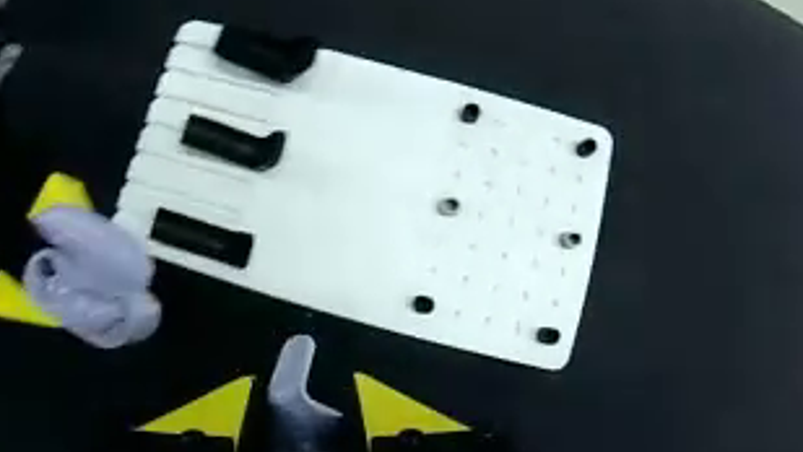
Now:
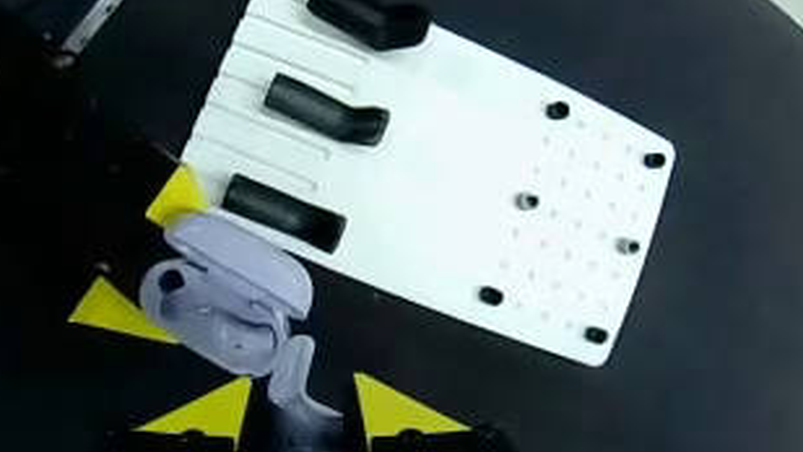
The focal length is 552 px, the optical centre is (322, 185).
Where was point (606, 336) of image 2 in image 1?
[560, 335]
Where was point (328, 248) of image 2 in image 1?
[241, 266]
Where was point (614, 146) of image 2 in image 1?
[540, 140]
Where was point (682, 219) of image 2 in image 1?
[630, 204]
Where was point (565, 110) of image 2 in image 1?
[477, 111]
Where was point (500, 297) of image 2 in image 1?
[433, 305]
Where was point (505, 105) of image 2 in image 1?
[415, 115]
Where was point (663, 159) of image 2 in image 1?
[597, 146]
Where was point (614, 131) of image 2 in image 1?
[537, 125]
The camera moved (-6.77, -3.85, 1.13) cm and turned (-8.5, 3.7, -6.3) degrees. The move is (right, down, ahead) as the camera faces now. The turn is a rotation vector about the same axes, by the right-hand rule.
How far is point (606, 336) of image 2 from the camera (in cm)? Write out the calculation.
Match in image 1: (560, 335)
Lens distortion: too large to triangulate
Depth ≈ 30.4 cm
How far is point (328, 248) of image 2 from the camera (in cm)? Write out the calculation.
Match in image 1: (241, 266)
Lens distortion: small
With the camera's turn undone = (241, 266) rotated by (8.5, -3.7, 6.3) degrees = (201, 173)
Parallax in x = 201 - 328 = -127 px
Pixels from centre = 201 - 322 = -121 px
Depth = (focal length · move right - pixels from centre · move ahead) / parallax = (552 · (-6.77) - (-121) · 1.13) / (-127) = (-3737.04 - (-136.73)) / (-127) = -3600.31 / (-127) = 28.3 cm
